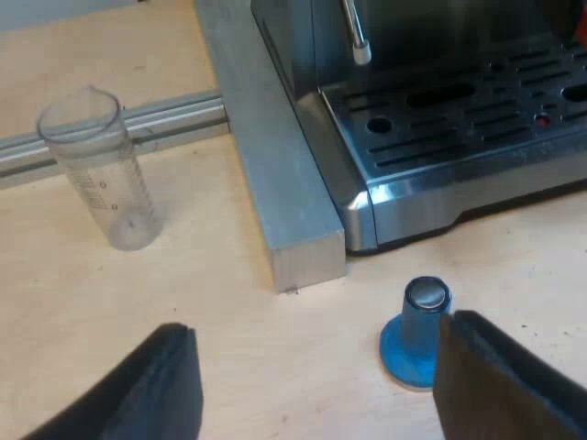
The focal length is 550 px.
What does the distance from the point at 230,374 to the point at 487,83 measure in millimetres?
288

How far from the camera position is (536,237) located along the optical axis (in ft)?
1.325

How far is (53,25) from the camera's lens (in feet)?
2.131

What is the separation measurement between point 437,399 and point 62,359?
1.033ft

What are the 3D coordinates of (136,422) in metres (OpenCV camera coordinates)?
(-0.024, 0.028, 0.082)

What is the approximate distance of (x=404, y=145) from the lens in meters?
0.395

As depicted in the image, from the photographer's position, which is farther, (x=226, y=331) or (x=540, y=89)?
(x=540, y=89)

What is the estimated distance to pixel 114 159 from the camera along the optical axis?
1.184 feet

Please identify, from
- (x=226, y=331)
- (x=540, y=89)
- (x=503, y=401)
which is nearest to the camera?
(x=503, y=401)

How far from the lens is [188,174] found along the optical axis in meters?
0.476

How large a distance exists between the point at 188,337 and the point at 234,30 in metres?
0.461

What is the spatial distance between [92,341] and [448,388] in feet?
1.041

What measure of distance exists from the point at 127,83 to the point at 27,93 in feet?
0.337

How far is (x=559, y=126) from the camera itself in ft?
1.294

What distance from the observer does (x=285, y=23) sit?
0.418 m

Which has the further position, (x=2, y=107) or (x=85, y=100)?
(x=2, y=107)

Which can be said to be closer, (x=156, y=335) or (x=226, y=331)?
(x=156, y=335)

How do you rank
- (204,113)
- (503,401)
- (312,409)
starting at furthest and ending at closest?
1. (204,113)
2. (312,409)
3. (503,401)

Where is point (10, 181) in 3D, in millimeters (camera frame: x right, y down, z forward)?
(-250, -46, 483)

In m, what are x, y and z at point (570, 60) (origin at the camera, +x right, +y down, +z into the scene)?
(0.212, -0.136, 0.440)

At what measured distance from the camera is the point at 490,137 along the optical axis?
39.3 centimetres

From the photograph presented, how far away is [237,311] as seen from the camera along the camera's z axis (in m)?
0.383

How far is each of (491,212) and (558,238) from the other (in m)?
0.049
